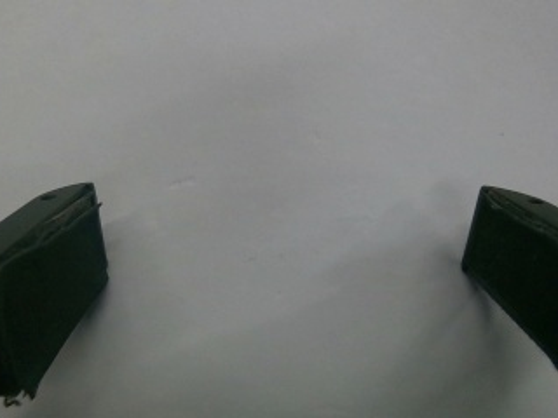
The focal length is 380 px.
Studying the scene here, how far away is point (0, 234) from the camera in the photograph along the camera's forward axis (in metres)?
0.069

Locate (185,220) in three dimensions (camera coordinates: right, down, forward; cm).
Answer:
(-3.2, 0.4, 12.7)

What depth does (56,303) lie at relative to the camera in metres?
0.075

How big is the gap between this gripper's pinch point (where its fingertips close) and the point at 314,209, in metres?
0.021

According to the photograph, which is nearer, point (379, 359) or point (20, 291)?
point (20, 291)

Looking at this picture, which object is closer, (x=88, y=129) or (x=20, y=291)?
(x=20, y=291)

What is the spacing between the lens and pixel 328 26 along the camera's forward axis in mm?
146

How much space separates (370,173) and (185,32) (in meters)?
0.087

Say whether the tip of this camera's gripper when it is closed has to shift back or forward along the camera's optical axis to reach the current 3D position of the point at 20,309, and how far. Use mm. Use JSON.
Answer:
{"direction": "back", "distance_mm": 46}

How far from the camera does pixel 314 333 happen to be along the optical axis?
12.3cm

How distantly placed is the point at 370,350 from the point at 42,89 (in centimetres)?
14.7

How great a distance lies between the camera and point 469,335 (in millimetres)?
126

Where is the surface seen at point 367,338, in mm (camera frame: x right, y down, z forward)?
(28, 42, 124)

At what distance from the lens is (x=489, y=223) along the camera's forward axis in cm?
9.3

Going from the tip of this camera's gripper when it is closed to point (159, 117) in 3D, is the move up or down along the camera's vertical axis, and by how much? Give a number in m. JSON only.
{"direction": "up", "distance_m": 0.035}

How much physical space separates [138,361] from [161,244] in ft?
0.123

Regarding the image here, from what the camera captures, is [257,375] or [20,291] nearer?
[20,291]

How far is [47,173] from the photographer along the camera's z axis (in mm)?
128

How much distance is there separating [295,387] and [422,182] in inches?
3.22

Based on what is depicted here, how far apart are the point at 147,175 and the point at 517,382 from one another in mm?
140

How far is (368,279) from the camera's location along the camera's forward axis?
12.8 cm

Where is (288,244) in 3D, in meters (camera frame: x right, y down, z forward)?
(0.003, 0.012, 0.128)

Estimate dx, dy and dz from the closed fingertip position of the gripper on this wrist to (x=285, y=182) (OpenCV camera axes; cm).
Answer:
(-0.2, -1.1, 2.0)

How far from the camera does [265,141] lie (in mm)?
135

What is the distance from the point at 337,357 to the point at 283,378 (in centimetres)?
1.8
